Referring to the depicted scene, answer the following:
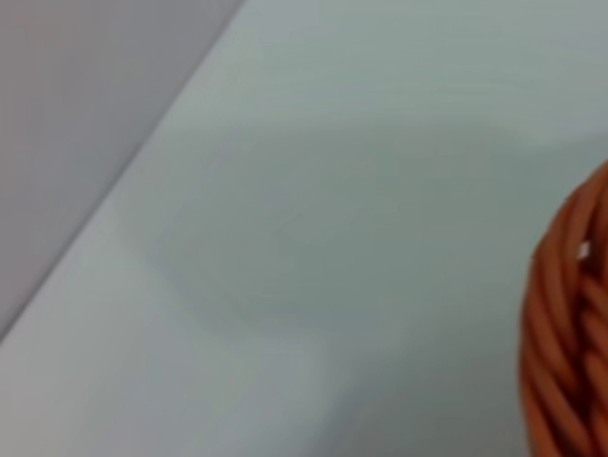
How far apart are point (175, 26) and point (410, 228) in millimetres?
81

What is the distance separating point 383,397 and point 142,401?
0.206 feet

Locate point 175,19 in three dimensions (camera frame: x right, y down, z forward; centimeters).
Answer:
(-3.3, -5.4, 29.0)

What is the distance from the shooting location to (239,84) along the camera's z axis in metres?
0.299

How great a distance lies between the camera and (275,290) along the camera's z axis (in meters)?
0.282

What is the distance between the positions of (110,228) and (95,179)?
0.54 inches

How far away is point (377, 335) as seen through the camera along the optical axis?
27.1cm

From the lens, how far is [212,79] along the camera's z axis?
30.1cm

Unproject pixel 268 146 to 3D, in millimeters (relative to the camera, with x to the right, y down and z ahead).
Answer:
(-9, -22, 292)

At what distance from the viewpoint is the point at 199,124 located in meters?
0.299

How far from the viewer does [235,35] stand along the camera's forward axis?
302 millimetres

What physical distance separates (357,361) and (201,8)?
0.103 m

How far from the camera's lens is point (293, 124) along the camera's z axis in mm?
291

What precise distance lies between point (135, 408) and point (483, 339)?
0.091 meters

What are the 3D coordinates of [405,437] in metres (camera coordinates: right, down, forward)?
(0.024, 0.050, 0.264)

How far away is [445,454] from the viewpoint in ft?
0.853

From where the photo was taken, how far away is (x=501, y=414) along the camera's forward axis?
25.8 cm

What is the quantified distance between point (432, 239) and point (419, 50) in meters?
0.051
